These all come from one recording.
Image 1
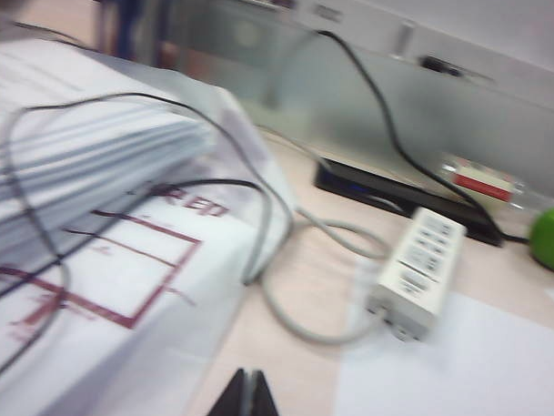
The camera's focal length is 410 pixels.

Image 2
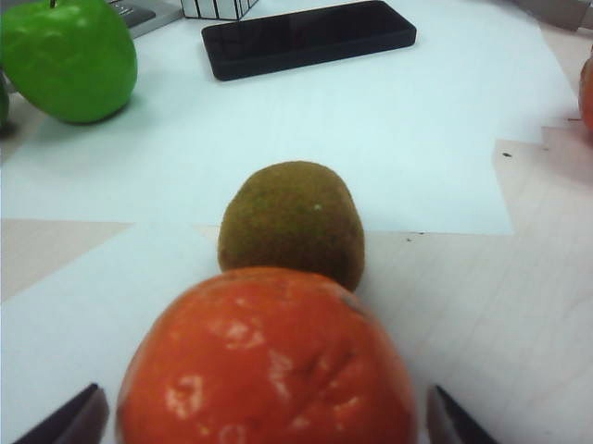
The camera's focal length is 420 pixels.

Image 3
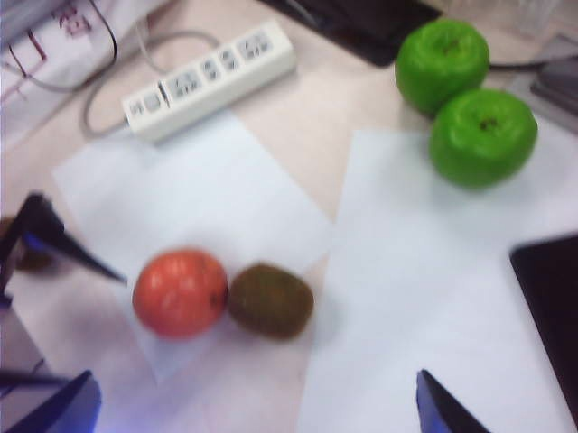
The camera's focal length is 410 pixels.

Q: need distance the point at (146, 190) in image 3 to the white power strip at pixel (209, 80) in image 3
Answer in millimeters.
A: 137
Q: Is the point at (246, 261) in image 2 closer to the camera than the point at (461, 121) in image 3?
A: Yes.
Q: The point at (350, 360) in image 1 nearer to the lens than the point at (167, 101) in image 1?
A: Yes.
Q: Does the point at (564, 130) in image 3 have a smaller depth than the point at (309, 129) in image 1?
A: Yes.
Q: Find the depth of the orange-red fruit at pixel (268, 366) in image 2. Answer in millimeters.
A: 81
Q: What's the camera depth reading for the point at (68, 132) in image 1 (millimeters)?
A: 321
